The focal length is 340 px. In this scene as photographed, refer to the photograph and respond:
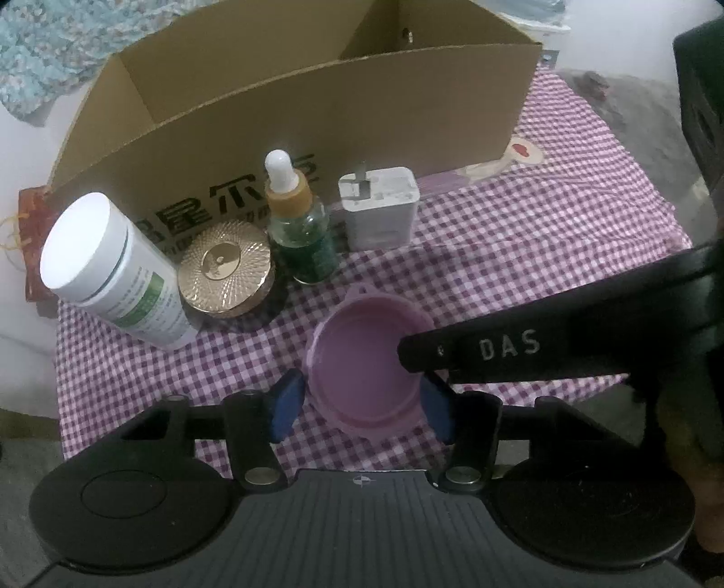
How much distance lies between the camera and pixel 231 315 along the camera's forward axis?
0.169m

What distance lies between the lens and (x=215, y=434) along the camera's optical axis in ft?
0.285

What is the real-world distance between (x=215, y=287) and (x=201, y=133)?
0.080m

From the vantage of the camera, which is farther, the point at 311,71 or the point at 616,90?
the point at 616,90

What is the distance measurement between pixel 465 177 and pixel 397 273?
99 millimetres

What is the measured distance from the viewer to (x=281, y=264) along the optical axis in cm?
18.8

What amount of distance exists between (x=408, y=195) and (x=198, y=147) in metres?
0.114

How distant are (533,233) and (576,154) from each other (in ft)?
0.399

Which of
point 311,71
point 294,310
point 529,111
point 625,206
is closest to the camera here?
point 311,71

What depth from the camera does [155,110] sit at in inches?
10.86

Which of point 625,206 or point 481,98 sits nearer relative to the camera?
point 481,98

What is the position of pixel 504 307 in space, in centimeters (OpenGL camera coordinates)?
(8.8, -0.5, -19.9)

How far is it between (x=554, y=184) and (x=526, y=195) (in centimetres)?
3.3

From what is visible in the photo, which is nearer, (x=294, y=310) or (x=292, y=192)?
(x=292, y=192)

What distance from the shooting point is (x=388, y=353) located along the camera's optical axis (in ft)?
0.518

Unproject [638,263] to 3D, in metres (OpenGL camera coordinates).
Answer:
(0.222, 0.028, -0.206)

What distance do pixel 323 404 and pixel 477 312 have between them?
0.109m

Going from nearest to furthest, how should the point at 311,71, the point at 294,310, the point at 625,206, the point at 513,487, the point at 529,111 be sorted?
the point at 513,487 < the point at 311,71 < the point at 294,310 < the point at 625,206 < the point at 529,111

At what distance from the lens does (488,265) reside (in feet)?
0.683

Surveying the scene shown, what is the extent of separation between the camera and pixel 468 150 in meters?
0.224

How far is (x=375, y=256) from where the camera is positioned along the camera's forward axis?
0.212m

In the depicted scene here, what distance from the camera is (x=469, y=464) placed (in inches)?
2.60

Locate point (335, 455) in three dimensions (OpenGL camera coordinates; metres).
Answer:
(-0.015, -0.085, -0.169)
